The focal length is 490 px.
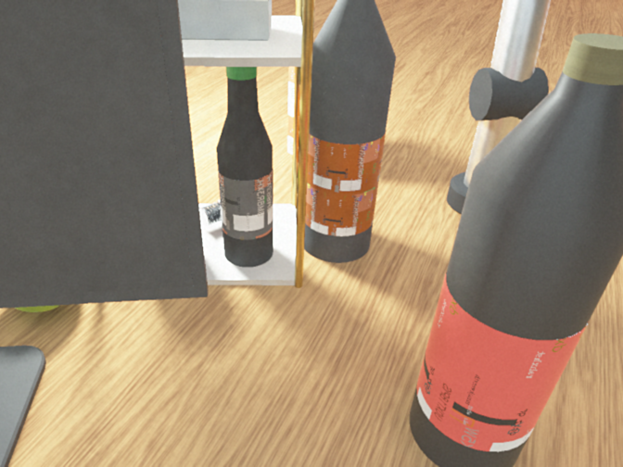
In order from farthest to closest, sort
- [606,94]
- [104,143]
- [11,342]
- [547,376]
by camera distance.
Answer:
1. [11,342]
2. [547,376]
3. [104,143]
4. [606,94]

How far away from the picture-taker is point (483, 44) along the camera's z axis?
1.462 meters

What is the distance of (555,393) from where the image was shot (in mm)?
455

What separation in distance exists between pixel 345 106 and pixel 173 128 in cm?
25.4

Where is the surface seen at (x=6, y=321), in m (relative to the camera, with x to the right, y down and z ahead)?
(-0.316, 0.091, 0.489)

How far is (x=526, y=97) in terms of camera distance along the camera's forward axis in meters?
0.596

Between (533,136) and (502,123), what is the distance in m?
0.391

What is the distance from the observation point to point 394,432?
0.413m

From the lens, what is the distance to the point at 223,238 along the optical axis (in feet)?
1.845

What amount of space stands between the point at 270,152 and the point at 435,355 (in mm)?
261

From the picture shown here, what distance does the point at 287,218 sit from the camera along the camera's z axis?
65.5 cm

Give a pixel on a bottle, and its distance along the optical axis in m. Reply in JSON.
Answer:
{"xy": [531, 260], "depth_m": 0.266}

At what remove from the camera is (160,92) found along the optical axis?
0.816ft

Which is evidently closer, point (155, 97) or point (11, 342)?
point (155, 97)

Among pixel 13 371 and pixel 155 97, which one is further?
pixel 13 371

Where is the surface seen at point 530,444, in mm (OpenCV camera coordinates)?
(178, 172, 412)

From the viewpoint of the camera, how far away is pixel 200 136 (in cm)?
87.6

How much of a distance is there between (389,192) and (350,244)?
0.613 feet
